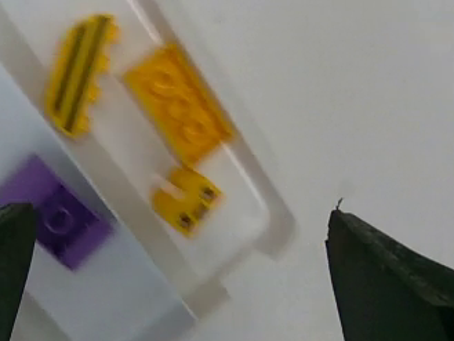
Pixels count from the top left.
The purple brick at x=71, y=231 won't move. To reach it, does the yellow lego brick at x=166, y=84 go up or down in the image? down
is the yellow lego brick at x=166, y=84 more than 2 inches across no
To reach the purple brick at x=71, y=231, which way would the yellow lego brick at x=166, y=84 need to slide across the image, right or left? left
